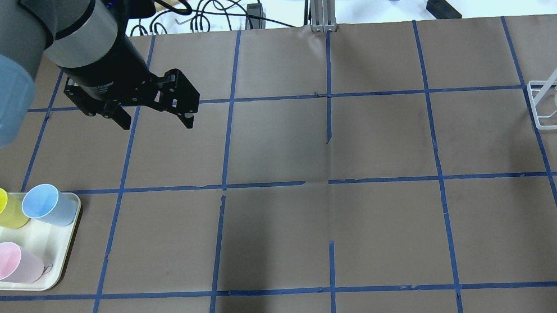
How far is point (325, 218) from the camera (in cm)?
85.0
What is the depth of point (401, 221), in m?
0.837
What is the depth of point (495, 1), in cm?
118.5
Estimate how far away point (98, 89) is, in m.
0.419
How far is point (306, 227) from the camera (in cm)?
84.0
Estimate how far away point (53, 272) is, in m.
0.829
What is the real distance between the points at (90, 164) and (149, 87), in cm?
60.1
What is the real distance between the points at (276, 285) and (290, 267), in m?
0.045
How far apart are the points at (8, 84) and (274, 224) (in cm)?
61.6
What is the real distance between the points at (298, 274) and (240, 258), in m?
0.130
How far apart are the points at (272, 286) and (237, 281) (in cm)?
7.2
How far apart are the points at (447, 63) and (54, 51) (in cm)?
87.5
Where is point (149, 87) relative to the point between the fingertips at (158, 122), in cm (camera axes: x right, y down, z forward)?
3.0, -2.4, -9.7
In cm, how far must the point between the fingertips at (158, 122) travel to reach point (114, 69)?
15.6
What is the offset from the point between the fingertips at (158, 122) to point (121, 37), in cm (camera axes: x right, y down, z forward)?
2.3, -6.3, -14.9
